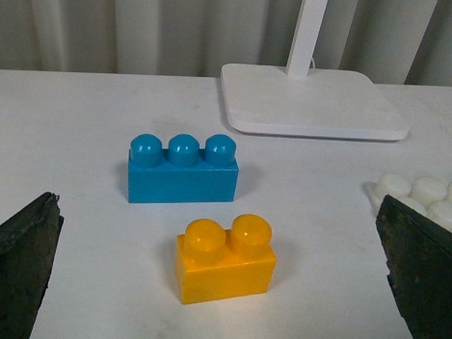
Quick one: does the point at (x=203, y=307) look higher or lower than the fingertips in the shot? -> Lower.
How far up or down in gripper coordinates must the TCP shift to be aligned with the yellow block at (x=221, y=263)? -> Down 5.1 inches.
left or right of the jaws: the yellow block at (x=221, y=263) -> Right.
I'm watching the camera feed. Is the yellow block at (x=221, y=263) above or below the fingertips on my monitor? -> Below.
